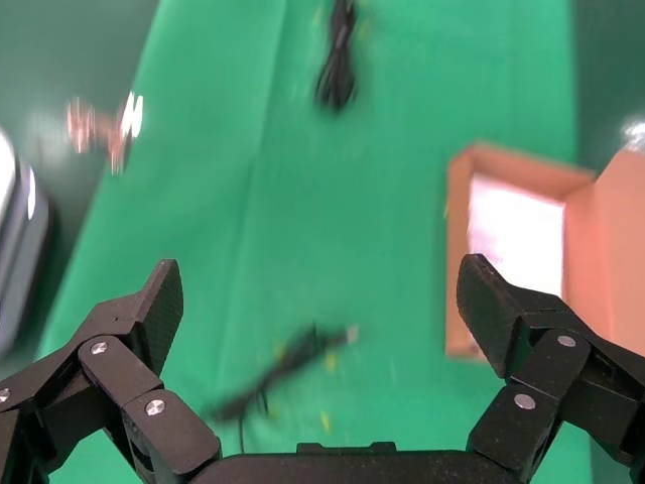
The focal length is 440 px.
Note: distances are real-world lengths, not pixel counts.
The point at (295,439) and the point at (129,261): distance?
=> Somewhere around 22.9 cm.
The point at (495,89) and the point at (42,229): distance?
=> Somewhere around 56.2 cm.
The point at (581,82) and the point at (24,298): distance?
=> Somewhere around 75.1 cm.
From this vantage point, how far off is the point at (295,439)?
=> Close to 41.3 cm.
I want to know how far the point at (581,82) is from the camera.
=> The camera is 66.0 cm from the point at (581,82).
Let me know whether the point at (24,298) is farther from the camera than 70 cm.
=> no
